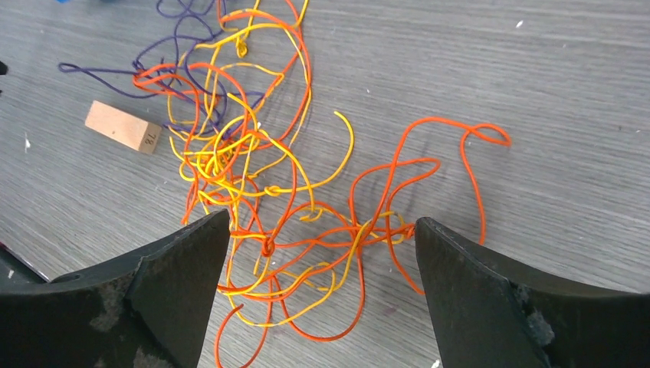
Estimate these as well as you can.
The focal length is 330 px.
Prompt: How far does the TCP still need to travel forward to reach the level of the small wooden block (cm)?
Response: 11.7 centimeters

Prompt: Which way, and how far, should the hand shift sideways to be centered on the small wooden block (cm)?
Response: Left 15.1 centimeters

